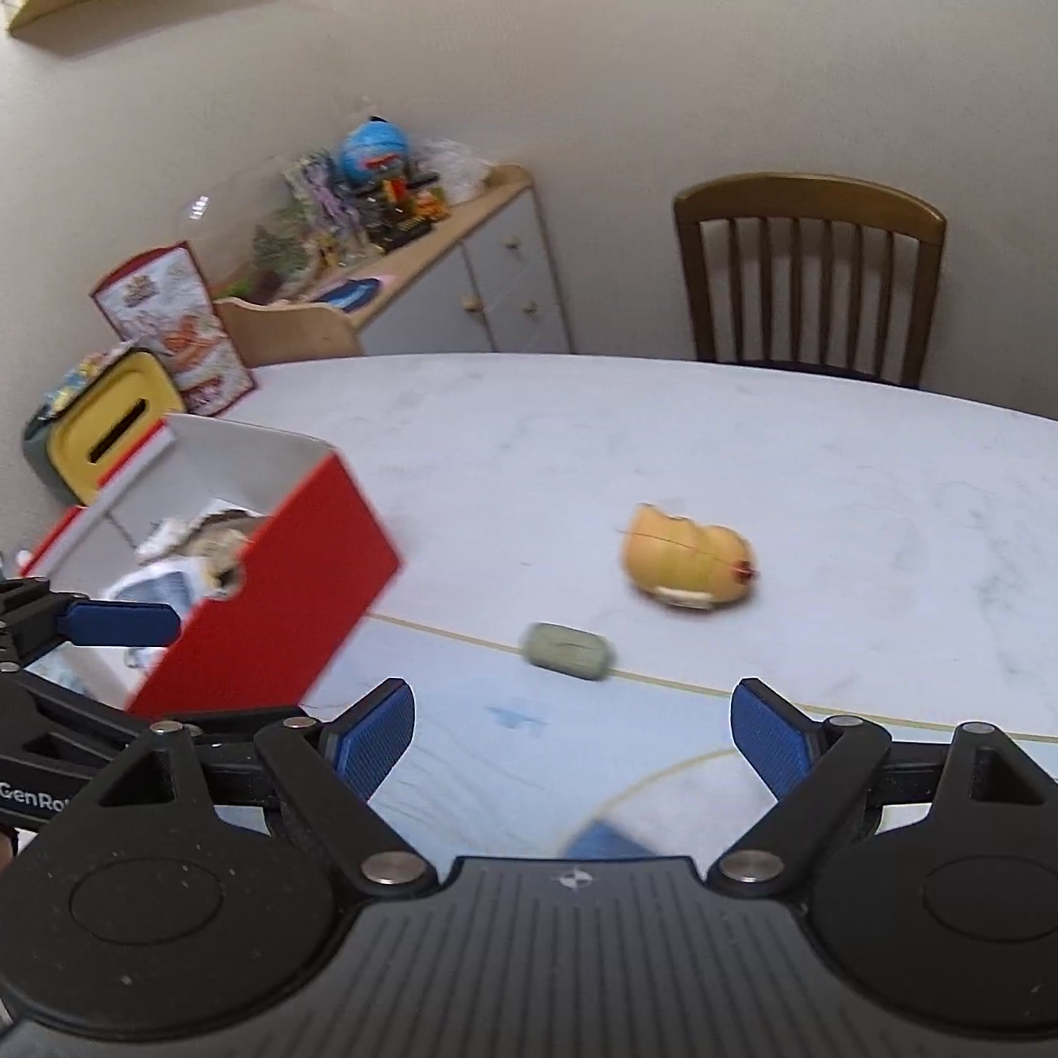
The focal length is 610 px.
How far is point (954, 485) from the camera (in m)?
0.35
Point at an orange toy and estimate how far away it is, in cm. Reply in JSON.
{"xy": [690, 558], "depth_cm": 30.7}
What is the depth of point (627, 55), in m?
0.74
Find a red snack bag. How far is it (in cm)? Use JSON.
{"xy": [173, 326], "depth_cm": 54.6}
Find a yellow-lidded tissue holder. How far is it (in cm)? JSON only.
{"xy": [104, 424], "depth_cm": 49.6}
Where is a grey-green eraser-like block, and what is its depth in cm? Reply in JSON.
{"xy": [568, 649], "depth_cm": 31.4}
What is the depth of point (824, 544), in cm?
34.1
